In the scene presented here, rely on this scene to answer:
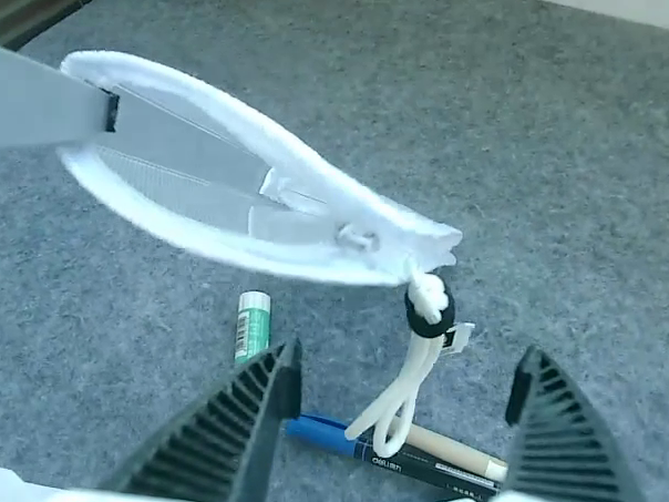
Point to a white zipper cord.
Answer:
[418, 344]

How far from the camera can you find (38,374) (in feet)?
1.042

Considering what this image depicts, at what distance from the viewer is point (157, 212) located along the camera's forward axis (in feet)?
0.494

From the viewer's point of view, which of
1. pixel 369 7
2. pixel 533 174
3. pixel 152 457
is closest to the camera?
pixel 152 457

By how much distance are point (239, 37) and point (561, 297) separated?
0.368 meters

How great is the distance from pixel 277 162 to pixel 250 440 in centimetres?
8.1

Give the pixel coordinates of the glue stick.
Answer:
(250, 325)

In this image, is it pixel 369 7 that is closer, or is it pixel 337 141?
pixel 337 141

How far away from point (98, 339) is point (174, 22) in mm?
339

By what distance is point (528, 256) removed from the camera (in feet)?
0.995

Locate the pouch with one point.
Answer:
[228, 203]

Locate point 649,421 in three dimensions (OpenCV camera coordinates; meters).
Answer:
(0.155, 0.084, 0.243)

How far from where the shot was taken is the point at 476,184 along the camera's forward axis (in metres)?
0.338

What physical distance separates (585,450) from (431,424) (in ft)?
0.601

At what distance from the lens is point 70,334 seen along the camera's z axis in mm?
329

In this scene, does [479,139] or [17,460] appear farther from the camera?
[479,139]

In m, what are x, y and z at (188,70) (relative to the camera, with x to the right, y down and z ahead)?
(-0.132, -0.164, 0.459)

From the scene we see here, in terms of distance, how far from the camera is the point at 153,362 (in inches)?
12.10

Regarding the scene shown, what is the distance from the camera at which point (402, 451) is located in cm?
25.0

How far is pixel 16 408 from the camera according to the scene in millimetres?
307
